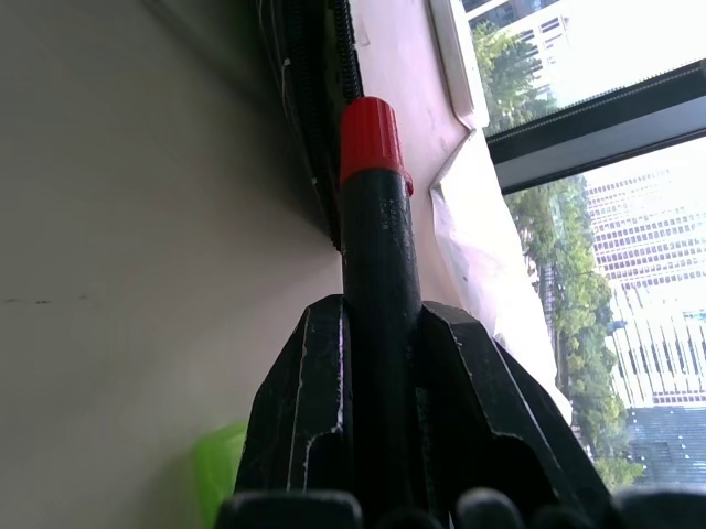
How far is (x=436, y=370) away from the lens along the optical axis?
0.075m

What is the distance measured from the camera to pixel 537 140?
3.063ft

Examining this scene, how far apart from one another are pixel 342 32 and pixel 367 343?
0.120 meters

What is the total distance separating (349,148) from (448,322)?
55mm

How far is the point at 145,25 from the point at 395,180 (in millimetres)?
129

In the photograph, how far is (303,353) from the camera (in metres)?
0.070

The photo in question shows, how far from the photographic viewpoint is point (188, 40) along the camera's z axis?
18.0 cm

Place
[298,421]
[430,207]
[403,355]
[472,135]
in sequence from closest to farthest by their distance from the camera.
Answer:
[298,421]
[403,355]
[430,207]
[472,135]

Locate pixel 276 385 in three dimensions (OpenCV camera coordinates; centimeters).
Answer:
(-1.1, 1.8, 6.6)

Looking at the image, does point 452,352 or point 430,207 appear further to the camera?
point 430,207

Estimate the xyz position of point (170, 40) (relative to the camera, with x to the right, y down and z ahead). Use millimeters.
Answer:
(-71, -91, 173)

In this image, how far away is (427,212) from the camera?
0.392 m

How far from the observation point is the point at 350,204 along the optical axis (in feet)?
0.331

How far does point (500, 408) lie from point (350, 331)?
0.033 meters

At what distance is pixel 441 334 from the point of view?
7.7 centimetres

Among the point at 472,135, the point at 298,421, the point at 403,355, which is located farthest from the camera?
the point at 472,135

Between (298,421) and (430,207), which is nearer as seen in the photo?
(298,421)

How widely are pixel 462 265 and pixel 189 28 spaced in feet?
0.985

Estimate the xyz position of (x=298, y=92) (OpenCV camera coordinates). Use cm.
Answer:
(-1.8, -6.6, 16.5)

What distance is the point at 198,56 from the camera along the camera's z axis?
18.3 cm

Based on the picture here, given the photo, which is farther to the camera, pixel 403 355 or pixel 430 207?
pixel 430 207

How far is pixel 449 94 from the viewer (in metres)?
0.579
